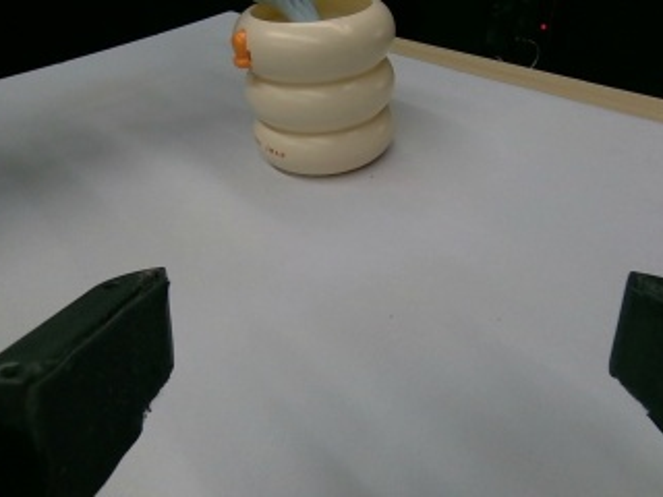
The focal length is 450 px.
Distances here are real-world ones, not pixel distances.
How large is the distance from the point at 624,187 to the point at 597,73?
1.35 meters

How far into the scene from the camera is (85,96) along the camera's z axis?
0.47 meters

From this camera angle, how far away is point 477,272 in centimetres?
23.5

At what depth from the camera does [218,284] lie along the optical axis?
246mm

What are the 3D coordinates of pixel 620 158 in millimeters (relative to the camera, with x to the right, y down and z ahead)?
(199, -62, 303)

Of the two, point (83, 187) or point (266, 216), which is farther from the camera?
point (83, 187)

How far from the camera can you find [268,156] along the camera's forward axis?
0.32m

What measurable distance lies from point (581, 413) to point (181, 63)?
521 mm

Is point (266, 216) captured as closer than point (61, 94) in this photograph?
Yes

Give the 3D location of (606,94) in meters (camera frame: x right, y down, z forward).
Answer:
(0.261, -0.147, 0.417)

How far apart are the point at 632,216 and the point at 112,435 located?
0.28 metres

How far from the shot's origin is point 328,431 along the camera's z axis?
0.18 m

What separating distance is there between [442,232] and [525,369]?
9.5 cm

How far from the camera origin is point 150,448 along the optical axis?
0.594 feet

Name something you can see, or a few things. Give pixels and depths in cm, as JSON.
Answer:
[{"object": "cup", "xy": [322, 94], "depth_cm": 27.3}]

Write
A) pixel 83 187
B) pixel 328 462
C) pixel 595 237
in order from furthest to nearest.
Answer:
pixel 83 187 > pixel 595 237 > pixel 328 462

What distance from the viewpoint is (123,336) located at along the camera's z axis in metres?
0.07

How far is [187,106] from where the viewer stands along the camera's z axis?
1.405 feet
